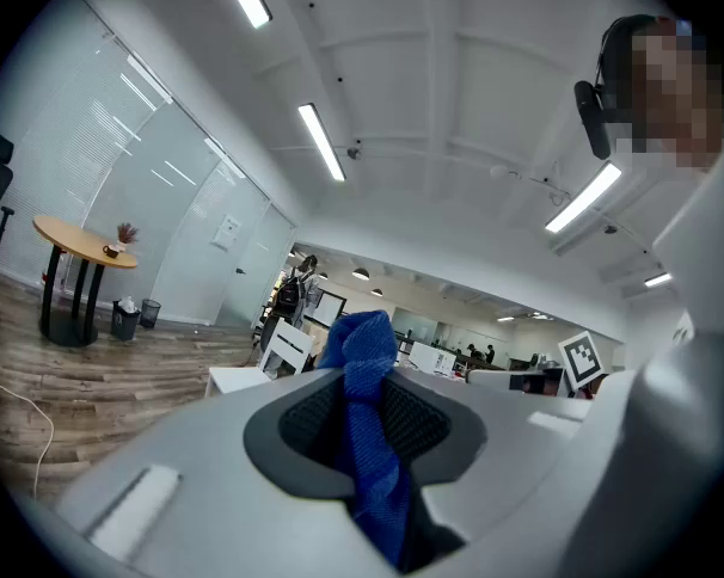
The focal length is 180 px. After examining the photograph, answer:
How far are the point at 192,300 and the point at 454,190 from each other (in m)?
4.813

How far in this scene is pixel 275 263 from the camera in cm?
355.0

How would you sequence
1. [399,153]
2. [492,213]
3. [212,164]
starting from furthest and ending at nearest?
[492,213]
[399,153]
[212,164]

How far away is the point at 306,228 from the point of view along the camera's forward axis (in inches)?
151.74

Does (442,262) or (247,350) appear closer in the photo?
(247,350)

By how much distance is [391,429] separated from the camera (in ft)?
0.269

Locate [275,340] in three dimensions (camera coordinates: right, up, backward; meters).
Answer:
(-0.638, -0.391, -1.238)

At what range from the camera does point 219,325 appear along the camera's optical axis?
8.483ft

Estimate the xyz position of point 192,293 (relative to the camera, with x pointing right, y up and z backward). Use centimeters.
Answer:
(-241.1, -9.3, -201.0)

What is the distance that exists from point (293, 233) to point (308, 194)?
974mm

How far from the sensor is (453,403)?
62 millimetres

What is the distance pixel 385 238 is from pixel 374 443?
11.607 feet

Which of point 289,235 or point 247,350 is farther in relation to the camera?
point 289,235

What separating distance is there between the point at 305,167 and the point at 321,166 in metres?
0.368

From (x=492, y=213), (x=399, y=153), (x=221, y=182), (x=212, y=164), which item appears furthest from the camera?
(x=492, y=213)

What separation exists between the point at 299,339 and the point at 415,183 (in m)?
3.508

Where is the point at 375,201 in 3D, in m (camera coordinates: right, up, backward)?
(0.300, 1.900, -3.623)

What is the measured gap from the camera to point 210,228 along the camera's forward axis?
78.74 inches

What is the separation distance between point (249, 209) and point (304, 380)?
330.4 cm

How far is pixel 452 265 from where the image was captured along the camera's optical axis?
3055 mm

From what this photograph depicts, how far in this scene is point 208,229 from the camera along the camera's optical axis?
6.472 ft

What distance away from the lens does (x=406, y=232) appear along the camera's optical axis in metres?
3.346

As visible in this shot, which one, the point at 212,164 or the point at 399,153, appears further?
the point at 399,153
